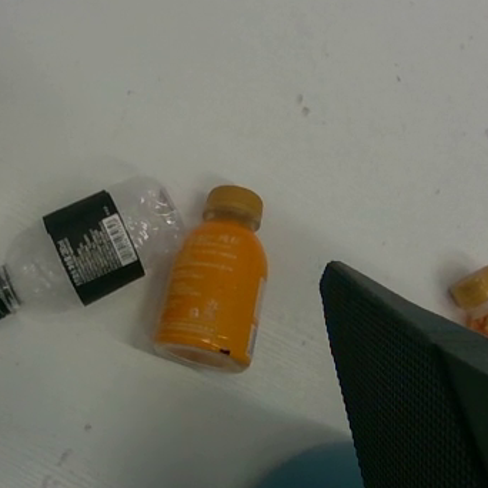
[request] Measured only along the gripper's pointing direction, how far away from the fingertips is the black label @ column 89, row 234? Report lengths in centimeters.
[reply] 13 cm from the fingertips.
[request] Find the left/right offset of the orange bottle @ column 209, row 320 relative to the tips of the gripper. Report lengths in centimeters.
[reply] About 3 cm to the right.
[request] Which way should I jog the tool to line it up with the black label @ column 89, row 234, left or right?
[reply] The black label @ column 89, row 234? left.
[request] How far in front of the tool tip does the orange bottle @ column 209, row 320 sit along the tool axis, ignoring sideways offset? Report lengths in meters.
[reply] 0.09 m in the pointing direction.
